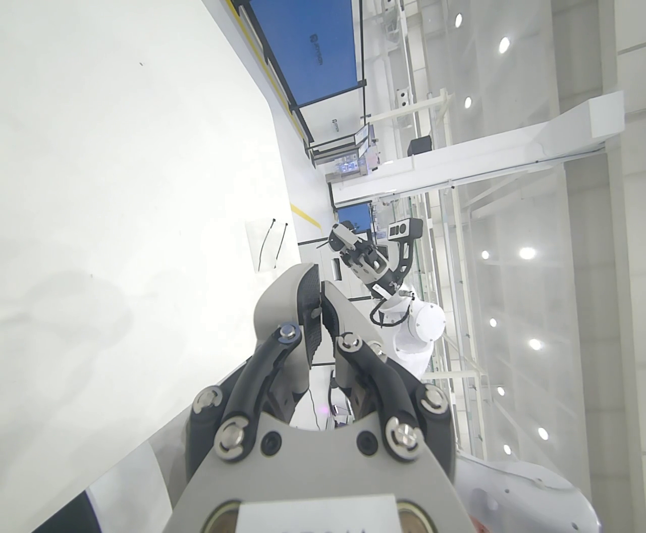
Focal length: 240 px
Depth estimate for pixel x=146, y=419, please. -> Roughly 18.7 cm from the viewpoint.
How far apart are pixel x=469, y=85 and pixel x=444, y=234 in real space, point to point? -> That's roughly 266.1 cm.
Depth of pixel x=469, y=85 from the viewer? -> Approximately 392.7 cm.
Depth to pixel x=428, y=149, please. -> Approximately 424.0 cm.
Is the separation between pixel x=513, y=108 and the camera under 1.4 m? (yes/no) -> no
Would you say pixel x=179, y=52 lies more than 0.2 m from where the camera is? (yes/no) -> yes
